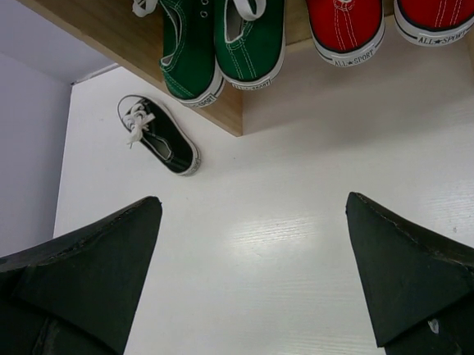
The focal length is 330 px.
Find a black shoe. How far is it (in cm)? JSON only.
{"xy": [152, 125], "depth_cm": 60.8}
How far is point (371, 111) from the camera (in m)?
0.497
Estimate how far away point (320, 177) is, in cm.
50.7
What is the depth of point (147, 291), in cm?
59.2
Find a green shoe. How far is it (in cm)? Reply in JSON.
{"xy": [250, 43], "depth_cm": 27.2}
